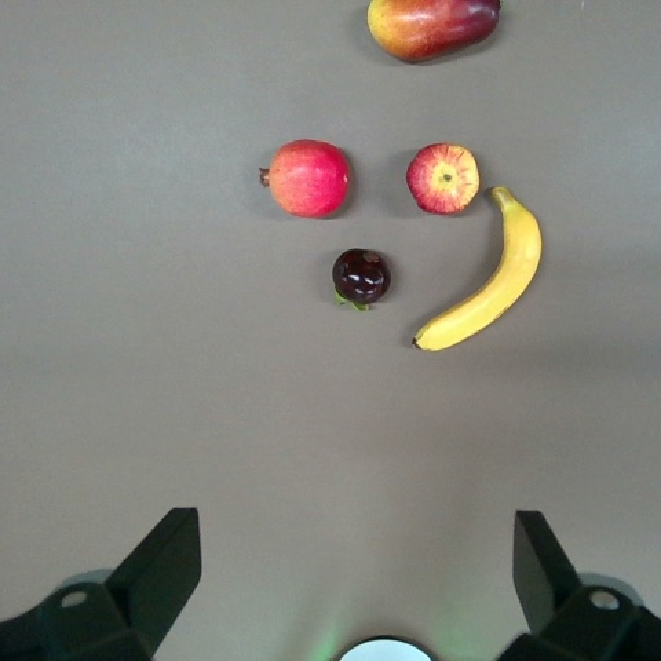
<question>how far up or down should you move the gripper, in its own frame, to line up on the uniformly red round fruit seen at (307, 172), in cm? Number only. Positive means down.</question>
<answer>-18.6</answer>
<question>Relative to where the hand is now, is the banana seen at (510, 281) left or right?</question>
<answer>right</answer>
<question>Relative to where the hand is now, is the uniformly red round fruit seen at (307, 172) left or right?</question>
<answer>left</answer>
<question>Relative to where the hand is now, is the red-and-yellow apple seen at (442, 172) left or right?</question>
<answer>right</answer>
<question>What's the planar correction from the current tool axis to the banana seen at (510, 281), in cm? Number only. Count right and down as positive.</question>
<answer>13.4, -8.5</answer>
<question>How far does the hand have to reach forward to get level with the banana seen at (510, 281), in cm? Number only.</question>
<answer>39.9</answer>
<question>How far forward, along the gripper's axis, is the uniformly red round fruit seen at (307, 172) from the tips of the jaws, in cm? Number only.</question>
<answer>35.7</answer>
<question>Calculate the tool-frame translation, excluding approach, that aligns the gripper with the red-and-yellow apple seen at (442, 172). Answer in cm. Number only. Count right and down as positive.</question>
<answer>6.0, -18.6</answer>
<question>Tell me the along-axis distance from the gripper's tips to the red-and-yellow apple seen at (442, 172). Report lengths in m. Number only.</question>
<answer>0.358</answer>
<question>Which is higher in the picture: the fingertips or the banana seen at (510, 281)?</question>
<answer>the banana seen at (510, 281)</answer>
